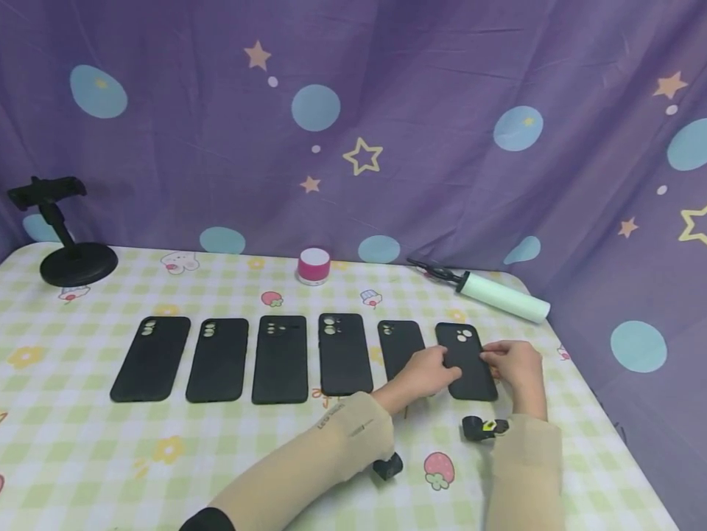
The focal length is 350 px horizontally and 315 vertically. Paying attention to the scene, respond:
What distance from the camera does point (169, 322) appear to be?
54.5 cm

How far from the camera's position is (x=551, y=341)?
0.647 meters

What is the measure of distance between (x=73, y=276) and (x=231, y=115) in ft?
1.353

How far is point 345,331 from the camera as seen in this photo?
0.588 m

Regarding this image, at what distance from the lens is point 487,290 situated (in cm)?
67.1

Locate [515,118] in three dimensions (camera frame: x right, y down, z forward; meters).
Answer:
(0.253, -0.254, 0.555)

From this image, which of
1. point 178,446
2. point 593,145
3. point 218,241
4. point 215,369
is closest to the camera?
point 178,446

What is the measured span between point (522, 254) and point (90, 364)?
0.789m

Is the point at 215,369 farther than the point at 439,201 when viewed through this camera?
No

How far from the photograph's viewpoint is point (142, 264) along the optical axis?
641 mm

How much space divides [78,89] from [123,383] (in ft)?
1.459

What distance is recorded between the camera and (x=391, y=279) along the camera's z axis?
71.6 cm

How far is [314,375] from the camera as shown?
1.692 ft

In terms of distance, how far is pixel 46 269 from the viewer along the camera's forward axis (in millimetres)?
597

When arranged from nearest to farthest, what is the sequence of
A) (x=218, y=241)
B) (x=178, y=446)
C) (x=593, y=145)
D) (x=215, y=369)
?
(x=178, y=446) < (x=215, y=369) < (x=593, y=145) < (x=218, y=241)

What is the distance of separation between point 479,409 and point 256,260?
0.483 meters

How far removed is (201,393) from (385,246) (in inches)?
17.04

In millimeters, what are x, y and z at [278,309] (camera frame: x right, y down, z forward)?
(-130, 84, 602)

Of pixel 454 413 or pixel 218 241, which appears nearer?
pixel 454 413

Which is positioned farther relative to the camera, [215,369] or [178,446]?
[215,369]

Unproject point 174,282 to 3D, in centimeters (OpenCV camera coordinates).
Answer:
(-31.9, 3.5, 61.8)

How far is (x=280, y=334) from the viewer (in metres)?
0.560

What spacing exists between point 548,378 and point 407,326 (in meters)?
0.248
